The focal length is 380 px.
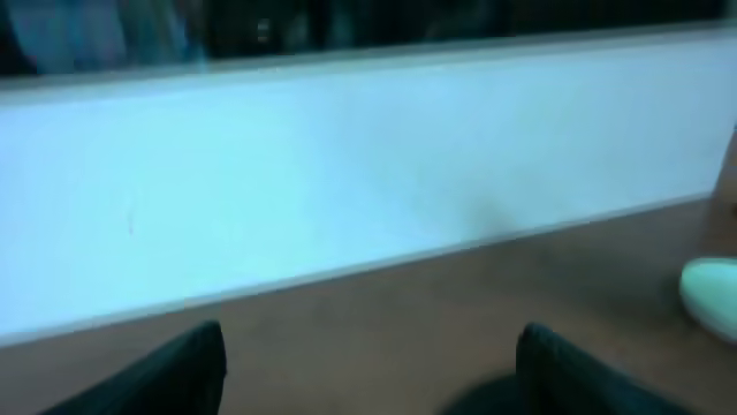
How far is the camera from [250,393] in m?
0.469

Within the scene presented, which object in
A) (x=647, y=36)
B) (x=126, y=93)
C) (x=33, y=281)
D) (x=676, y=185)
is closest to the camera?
(x=126, y=93)

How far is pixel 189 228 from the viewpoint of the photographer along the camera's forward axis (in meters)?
0.602

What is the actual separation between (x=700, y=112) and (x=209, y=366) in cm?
102.7

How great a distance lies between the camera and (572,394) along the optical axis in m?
0.070

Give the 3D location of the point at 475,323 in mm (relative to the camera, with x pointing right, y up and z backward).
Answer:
(155, -171, -557)

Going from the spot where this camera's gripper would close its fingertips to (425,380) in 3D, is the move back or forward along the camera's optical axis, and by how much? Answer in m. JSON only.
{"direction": "forward", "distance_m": 0.378}

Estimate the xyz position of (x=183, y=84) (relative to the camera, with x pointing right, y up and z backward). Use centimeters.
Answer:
(-26.2, 17.3, -51.8)

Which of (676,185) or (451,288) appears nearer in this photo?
(451,288)

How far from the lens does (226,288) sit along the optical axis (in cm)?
65.2

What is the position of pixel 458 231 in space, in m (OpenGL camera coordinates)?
(0.175, -0.045, -0.746)

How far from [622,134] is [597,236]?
0.213 m

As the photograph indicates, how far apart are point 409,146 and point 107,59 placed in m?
0.456

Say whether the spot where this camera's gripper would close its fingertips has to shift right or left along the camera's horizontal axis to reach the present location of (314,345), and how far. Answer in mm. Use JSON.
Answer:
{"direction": "left", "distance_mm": 80}

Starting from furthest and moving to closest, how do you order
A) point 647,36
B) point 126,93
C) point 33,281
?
point 647,36
point 33,281
point 126,93

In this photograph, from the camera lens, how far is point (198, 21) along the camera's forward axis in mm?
509

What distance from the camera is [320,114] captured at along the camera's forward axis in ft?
1.912

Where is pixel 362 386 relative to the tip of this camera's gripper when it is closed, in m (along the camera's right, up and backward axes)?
(-0.011, -0.191, -0.376)

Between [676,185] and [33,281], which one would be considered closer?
[33,281]

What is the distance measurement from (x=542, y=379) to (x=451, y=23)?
608 mm

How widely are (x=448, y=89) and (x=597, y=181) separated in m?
0.408

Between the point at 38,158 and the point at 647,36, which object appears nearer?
the point at 38,158

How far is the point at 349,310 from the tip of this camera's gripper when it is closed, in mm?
516

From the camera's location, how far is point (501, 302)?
59.2cm

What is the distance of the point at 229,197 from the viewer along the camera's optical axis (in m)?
0.598

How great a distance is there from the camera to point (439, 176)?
0.684 metres

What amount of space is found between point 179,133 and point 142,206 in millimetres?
132
